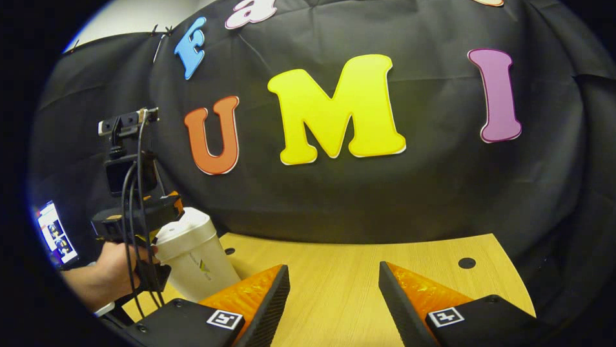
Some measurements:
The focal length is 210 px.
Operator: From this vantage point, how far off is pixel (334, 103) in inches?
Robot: 20.7
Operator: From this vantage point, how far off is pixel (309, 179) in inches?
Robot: 24.5
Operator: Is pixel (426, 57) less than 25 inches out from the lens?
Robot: Yes.
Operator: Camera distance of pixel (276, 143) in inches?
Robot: 24.9
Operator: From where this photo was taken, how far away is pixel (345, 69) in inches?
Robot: 19.2
